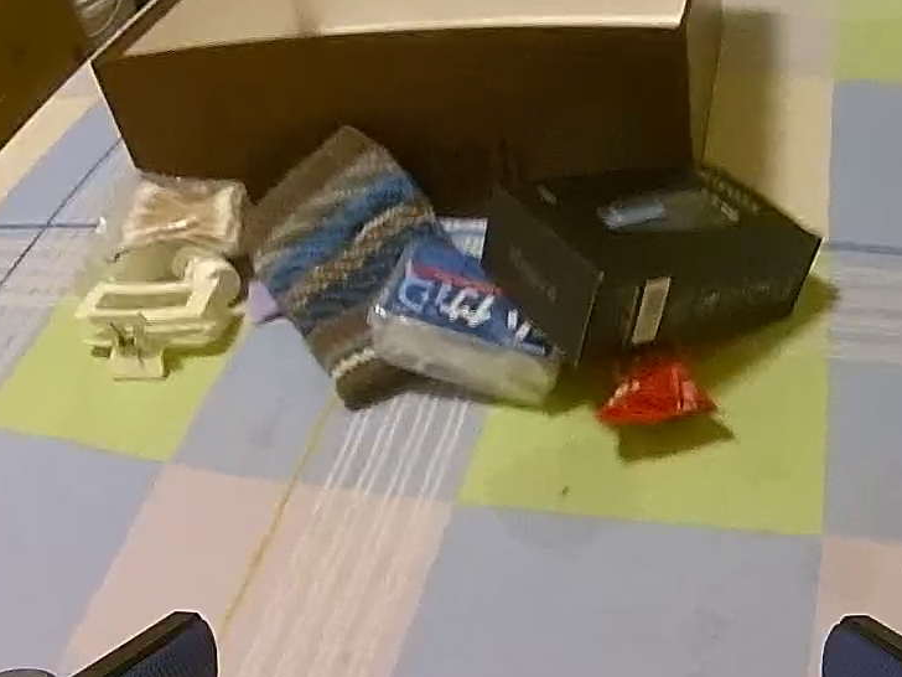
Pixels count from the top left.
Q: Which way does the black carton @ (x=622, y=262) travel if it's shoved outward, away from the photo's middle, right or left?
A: right
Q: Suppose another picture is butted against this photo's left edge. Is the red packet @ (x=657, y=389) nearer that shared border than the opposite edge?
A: no
